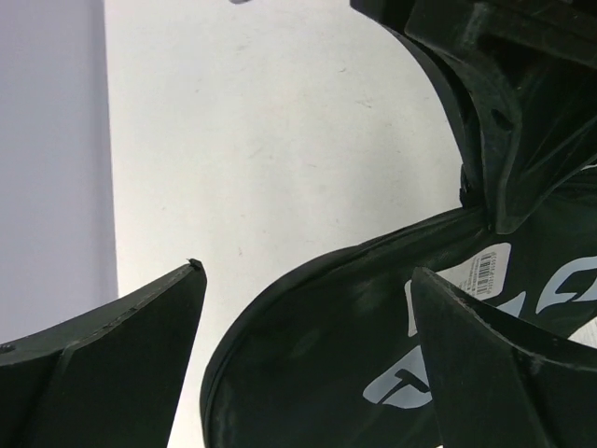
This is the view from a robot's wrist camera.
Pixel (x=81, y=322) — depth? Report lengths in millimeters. approx. 95 millimetres
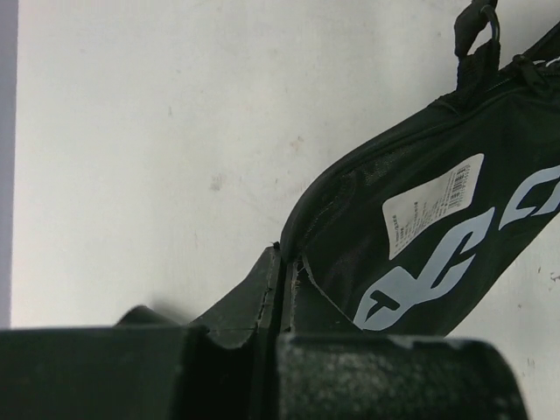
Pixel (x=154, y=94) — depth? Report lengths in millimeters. approx. 445 millimetres
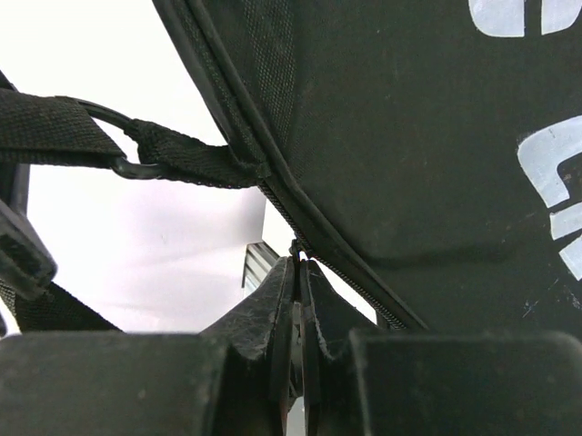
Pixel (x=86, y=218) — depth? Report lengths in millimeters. approx. 565 millimetres
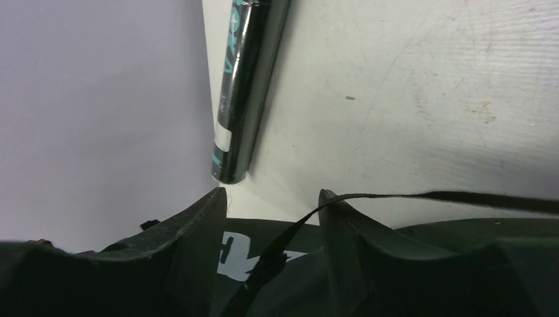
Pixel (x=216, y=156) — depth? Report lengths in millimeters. approx. 474 millimetres
